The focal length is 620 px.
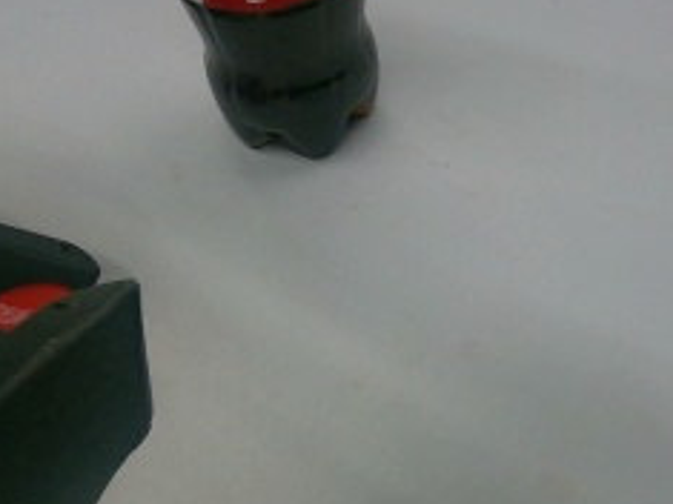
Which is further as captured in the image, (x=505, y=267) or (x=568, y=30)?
(x=568, y=30)

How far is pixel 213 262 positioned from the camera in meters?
0.216

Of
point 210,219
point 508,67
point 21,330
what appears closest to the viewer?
point 21,330

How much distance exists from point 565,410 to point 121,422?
12.5cm

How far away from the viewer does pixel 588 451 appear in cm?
16.0

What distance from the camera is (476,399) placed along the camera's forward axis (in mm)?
173

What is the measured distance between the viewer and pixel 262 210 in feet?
0.745

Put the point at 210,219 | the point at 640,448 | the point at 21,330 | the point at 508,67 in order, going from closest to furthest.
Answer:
the point at 21,330 < the point at 640,448 < the point at 210,219 < the point at 508,67

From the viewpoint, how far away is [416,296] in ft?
0.644

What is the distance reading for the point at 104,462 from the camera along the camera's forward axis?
8.1 cm

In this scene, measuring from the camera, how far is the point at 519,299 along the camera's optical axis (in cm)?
19.0

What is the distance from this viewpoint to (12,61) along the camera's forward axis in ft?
0.995

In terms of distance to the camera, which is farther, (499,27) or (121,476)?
(499,27)

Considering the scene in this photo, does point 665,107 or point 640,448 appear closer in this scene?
point 640,448

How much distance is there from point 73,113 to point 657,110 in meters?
0.239

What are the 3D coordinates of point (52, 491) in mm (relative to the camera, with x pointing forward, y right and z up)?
(71, -31, -27)

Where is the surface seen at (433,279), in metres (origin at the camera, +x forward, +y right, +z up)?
(0.199, 0.032, -0.009)

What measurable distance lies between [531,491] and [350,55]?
0.145 m

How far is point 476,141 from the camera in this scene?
0.233 meters

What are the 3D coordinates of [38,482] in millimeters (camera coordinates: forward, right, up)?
(69, -32, -25)

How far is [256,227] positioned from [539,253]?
9.8 cm

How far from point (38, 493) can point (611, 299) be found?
0.541 feet

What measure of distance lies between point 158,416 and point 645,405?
0.138 meters
